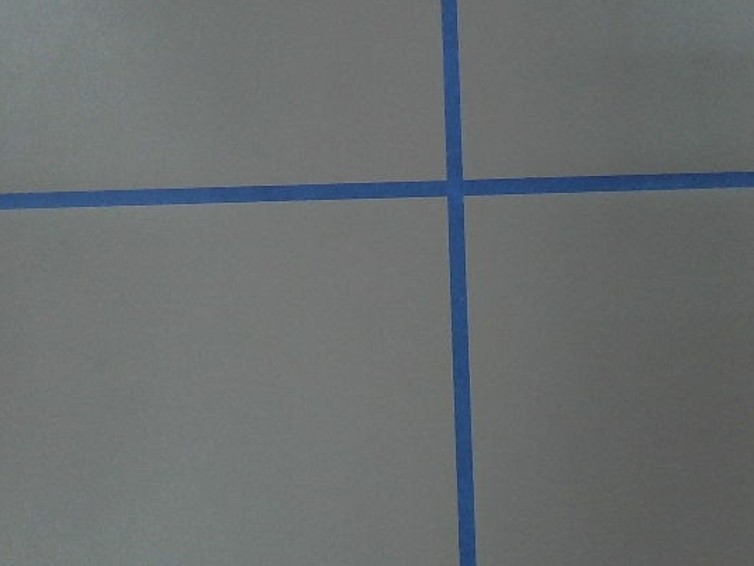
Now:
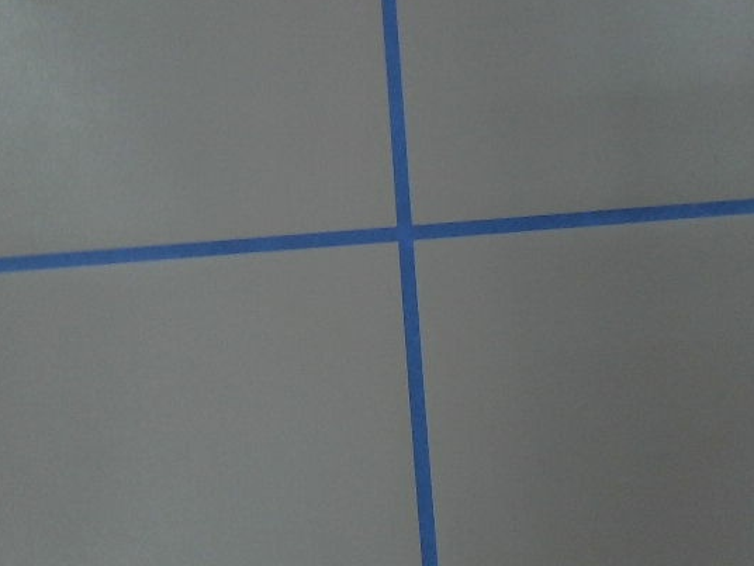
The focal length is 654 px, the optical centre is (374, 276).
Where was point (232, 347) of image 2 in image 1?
[268, 300]
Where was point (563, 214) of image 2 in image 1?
[622, 176]
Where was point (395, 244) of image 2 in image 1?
[444, 199]
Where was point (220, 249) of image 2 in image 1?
[258, 197]
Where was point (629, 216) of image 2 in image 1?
[692, 181]
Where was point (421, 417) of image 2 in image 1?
[464, 382]
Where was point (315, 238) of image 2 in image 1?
[360, 190]
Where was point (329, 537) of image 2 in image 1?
[363, 503]
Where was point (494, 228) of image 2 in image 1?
[549, 188]
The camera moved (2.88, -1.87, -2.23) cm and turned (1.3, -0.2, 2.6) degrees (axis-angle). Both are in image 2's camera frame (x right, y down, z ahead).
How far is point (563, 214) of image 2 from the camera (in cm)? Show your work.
In image 1: (622, 176)
Lens distortion: small
Without the rotation = (622, 176) rotated by (-1.3, 0.2, -2.6) degrees = (619, 180)
Disparity in x = 619 - 563 = 56 px
Pixels from centre = 619 - 374 = 245 px
Depth = (focal length × move right - pixels from centre × move ahead) / disparity = (654 × 2.88 - 245 × (-2.23)) / 56 = (1883.52 - (-546.35)) / 56 = 2429.87 / 56 = 43.4 cm
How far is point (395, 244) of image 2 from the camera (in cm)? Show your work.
In image 1: (444, 199)
Lens distortion: small
Without the rotation = (444, 199) rotated by (-1.3, 0.2, -2.6) degrees = (443, 211)
Disparity in x = 443 - 395 = 48 px
Pixels from centre = 443 - 374 = 69 px
Depth = (focal length × move right - pixels from centre × move ahead) / disparity = (654 × 2.88 - 69 × (-2.23)) / 48 = (1883.52 - (-153.87)) / 48 = 2037.39 / 48 = 42.4 cm
